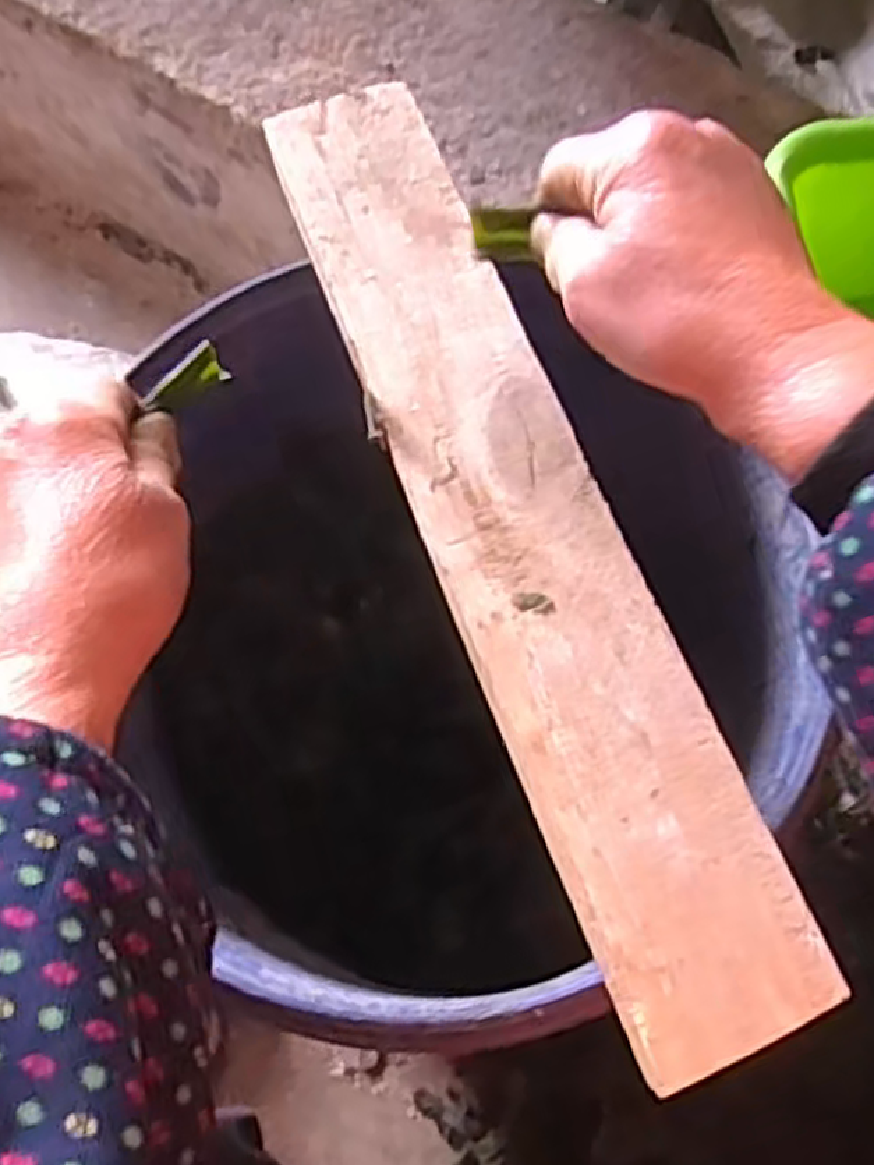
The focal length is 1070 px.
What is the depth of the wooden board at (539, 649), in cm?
36.1
